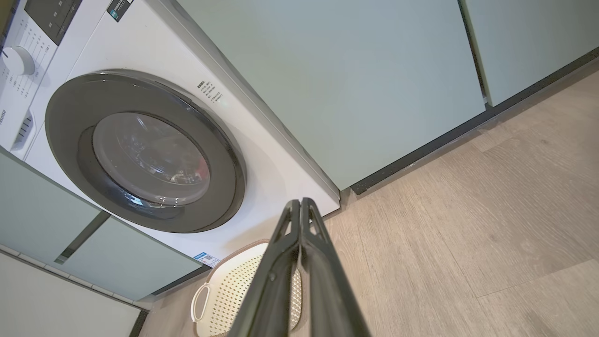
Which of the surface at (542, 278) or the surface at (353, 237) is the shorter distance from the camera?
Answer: The surface at (542, 278) is in front.
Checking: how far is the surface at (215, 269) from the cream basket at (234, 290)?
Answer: About 9.9 centimeters apart.
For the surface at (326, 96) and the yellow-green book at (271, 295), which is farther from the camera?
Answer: I don't see a yellow-green book.
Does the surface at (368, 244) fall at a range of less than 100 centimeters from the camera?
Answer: Yes
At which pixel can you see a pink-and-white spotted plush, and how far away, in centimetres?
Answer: I can't find the pink-and-white spotted plush in this picture.
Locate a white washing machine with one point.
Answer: (276, 164)
